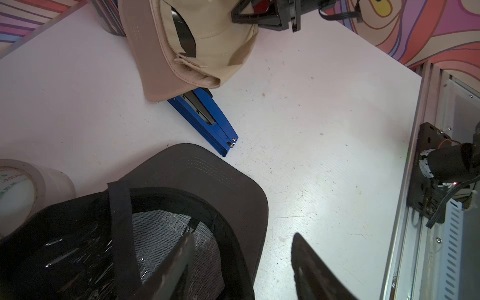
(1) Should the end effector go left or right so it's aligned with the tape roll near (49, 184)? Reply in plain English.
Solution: Aligning the TCP with the tape roll near (49, 184) requires a shift to the left.
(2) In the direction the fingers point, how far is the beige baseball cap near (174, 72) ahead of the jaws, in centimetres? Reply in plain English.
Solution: For the fingertips to be even with the beige baseball cap near (174, 72), the arm must advance 21 cm.
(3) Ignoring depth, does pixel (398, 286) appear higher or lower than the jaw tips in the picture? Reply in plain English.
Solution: Pixel (398, 286) is lower in the picture.
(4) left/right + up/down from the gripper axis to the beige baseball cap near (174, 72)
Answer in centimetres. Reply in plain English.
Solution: To line the gripper up with the beige baseball cap near (174, 72) in its own frame, it should move 10 cm left and 7 cm up.
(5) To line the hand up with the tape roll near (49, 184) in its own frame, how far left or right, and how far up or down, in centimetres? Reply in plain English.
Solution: Aligning the claw with the tape roll near (49, 184) in the tool frame takes 23 cm left and 4 cm down.
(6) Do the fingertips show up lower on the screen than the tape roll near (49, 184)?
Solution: Yes.
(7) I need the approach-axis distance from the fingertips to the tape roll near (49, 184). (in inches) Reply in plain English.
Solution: Measured along the approach axis, the fingertips are short of the tape roll near (49, 184) by 4 in.
